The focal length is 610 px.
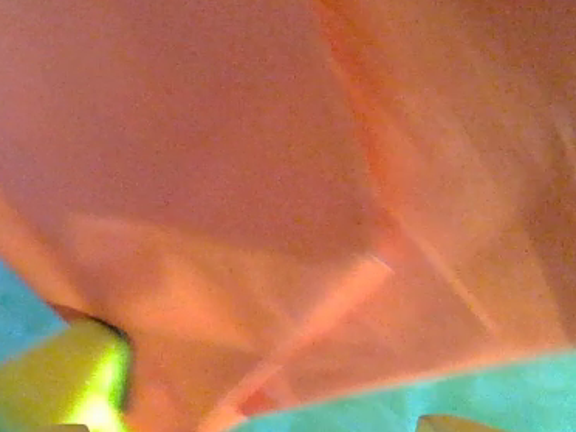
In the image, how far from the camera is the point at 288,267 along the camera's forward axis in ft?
0.386

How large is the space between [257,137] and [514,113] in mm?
41

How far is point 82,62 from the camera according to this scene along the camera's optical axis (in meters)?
0.112

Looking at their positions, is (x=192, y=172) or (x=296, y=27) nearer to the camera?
(x=296, y=27)

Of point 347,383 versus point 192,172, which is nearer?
point 192,172

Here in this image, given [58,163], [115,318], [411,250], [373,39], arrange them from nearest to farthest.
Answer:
[373,39]
[411,250]
[58,163]
[115,318]

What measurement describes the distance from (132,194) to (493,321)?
74mm

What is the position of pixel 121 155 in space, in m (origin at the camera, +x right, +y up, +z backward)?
(-0.034, 0.012, -0.121)

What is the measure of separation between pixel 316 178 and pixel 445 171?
0.071 ft

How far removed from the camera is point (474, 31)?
76mm

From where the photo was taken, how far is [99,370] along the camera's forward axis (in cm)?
14.8

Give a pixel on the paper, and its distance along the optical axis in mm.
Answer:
(285, 73), 93 mm

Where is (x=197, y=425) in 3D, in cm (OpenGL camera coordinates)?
(-2.4, -5.5, -15.8)

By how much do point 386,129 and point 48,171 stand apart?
0.081m

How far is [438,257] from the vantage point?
10.3cm

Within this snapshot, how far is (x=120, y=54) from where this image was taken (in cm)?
10.6

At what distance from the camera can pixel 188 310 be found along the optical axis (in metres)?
0.140

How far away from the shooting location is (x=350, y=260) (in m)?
0.111
